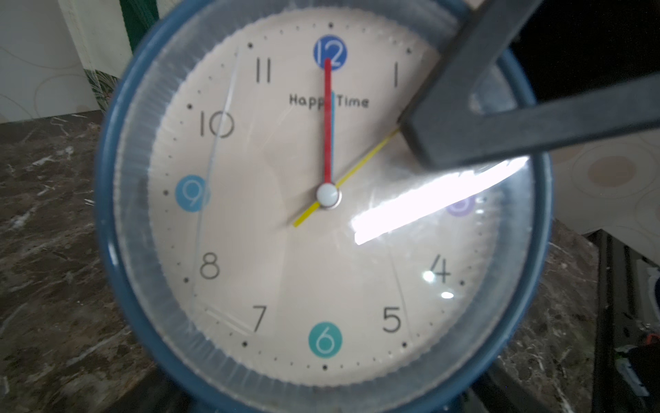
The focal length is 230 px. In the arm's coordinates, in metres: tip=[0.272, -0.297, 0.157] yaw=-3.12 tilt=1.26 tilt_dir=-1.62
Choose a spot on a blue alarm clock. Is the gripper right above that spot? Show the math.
Blue alarm clock: at (325, 200)
Where the gripper would land: (327, 336)
Error right in the image ≈ -0.012 m
Error up in the image ≈ 0.020 m
Image right, in the arm's axes = (cos(yaw), sin(yaw)) = (cos(-3.12), sin(-3.12)) = (-1.000, -0.022)
Image up, in the arm's axes = (-sin(yaw), cos(yaw)) = (0.022, -1.000)
Move = error right · image right + error up · image up = -0.012 · (-1.000, -0.022) + 0.020 · (0.022, -1.000) = (0.012, -0.020) m
New position = tip + move = (0.272, -0.297) + (0.012, -0.020) = (0.284, -0.317) m
Length of the move = √(0.012² + (-0.020)²) = 0.023 m
Lined up (within 0.02 m)? 0.023 ≥ 0.02, so no
